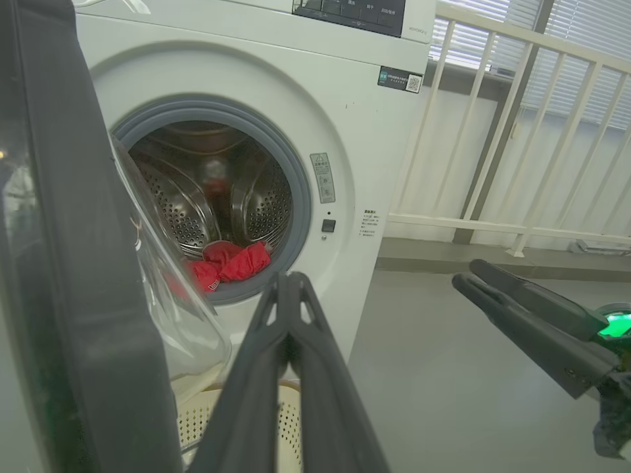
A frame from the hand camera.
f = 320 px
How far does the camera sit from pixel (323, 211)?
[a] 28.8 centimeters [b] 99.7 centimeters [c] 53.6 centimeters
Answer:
[c] 53.6 centimeters
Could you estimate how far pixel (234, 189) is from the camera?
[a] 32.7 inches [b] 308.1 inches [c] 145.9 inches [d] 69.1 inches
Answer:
[a] 32.7 inches
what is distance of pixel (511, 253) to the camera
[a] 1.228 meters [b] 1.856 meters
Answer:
[b] 1.856 meters
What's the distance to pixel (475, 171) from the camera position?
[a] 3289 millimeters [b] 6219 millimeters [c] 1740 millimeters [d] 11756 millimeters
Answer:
[c] 1740 millimeters
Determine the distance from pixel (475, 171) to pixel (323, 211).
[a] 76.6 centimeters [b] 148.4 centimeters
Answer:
[b] 148.4 centimeters
